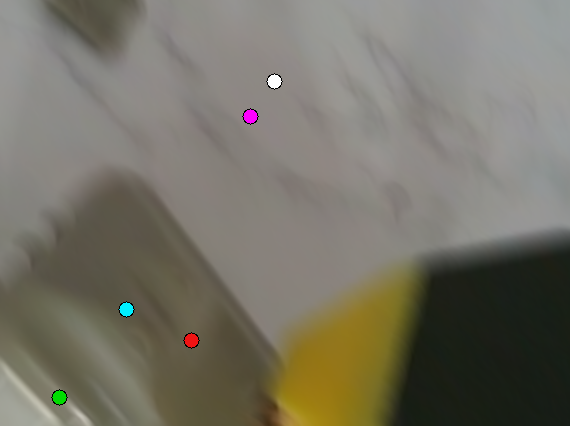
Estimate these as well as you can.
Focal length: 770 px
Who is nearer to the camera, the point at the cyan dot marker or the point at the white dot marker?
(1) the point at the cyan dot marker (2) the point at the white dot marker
(1) the point at the cyan dot marker
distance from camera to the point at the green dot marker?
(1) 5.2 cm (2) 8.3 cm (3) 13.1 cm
(3) 13.1 cm
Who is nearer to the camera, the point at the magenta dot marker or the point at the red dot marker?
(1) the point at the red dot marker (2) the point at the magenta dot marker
(1) the point at the red dot marker
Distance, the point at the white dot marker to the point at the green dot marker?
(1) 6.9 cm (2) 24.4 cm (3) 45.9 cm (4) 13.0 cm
(4) 13.0 cm
